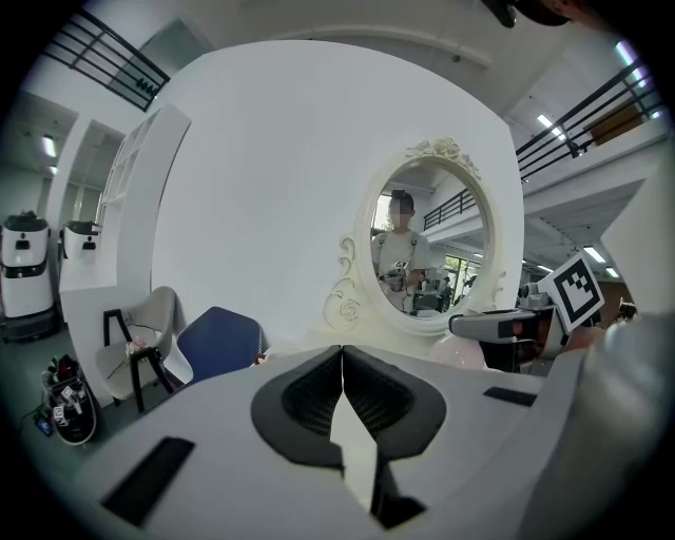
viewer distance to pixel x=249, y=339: 52 cm
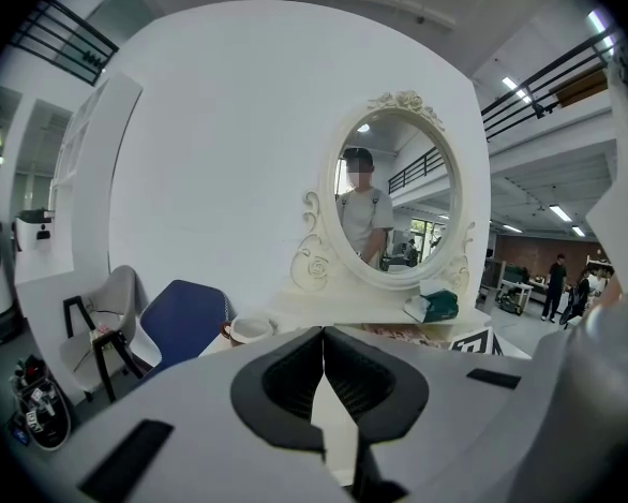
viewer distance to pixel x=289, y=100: 43 cm
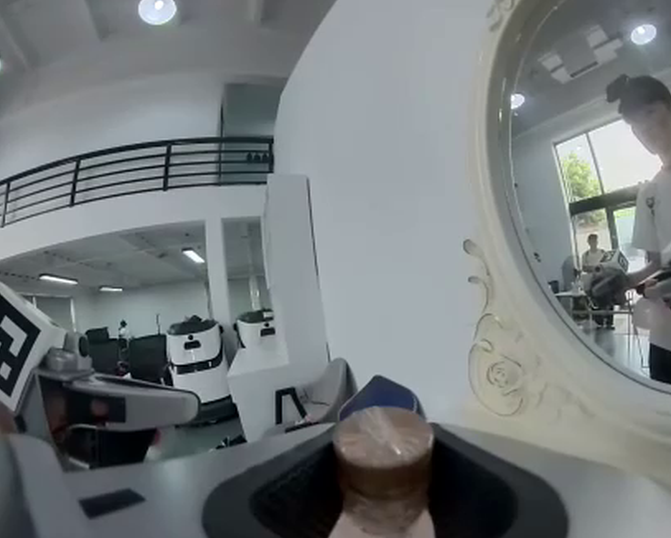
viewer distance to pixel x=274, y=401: 129 cm
